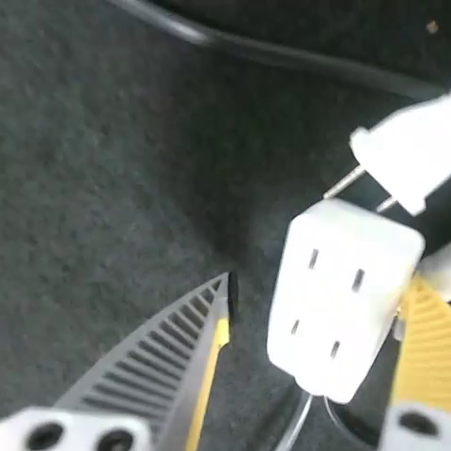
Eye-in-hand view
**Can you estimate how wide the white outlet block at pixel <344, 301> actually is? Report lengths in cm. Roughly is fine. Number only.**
3

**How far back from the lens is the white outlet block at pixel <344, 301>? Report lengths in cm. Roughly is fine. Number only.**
11

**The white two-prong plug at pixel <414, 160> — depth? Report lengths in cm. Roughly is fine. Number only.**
10

